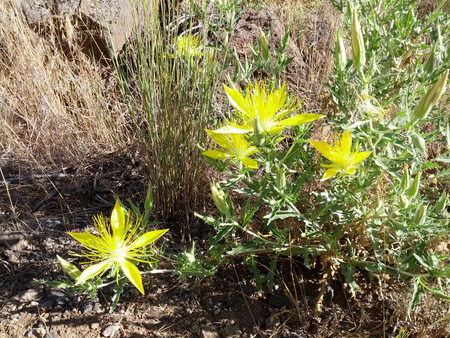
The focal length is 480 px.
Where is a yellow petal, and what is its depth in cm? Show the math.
Position in the image: (300, 119)
Edge pixels: (279, 123), (325, 115)
Size in the image = sqrt((325 - 279)^2 + (123 - 115)^2) = 47 px
True size ≈ 5.0 cm
Distance = focal length * true size / size in the image = 480 * 5.0 / 47 = 51.1 cm
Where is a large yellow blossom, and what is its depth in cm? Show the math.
Position in the image: (263, 110)
Edge pixels: (233, 106), (324, 115)
Size in the image = sqrt((324 - 233)^2 + (115 - 106)^2) = 91 px
True size ≈ 10.0 cm
Distance = focal length * true size / size in the image = 480 * 10.0 / 91 = 52.7 cm
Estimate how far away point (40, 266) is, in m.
0.70
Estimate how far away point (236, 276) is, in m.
0.68
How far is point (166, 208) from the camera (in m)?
0.75
